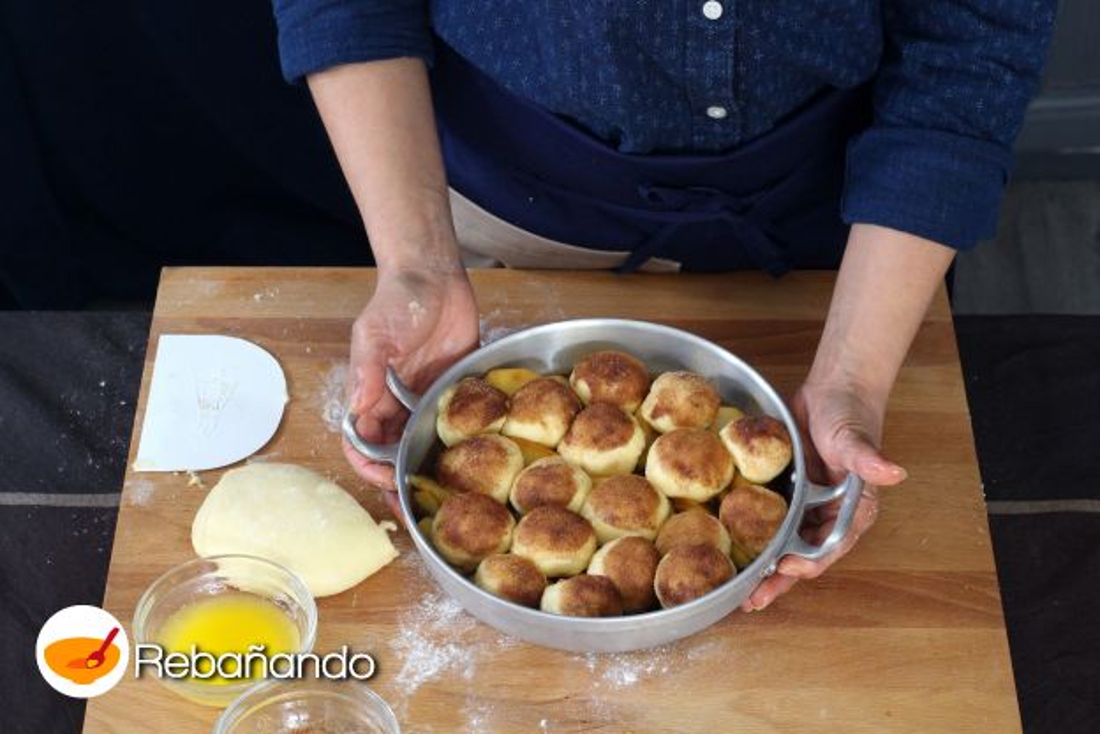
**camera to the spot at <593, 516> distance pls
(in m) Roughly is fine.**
1.32 m.

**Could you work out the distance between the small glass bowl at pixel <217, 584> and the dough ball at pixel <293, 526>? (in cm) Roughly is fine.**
7 cm.

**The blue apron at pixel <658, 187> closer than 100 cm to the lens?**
No.

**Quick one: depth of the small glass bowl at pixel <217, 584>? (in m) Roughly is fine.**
1.32 m.

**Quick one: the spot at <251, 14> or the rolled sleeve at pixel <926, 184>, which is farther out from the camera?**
The spot at <251, 14>.

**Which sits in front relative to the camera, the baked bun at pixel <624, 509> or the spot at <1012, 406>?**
The baked bun at pixel <624, 509>.

